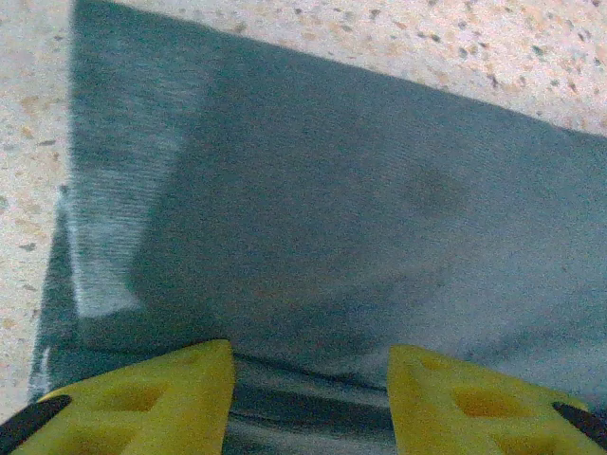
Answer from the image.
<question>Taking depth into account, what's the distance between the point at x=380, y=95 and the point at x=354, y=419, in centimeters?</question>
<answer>9.1</answer>
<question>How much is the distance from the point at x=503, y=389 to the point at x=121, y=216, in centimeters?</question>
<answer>8.5</answer>
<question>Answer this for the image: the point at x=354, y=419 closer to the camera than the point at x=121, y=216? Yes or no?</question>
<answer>No.</answer>
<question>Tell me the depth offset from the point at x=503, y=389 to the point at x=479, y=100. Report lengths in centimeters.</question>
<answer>4.2</answer>
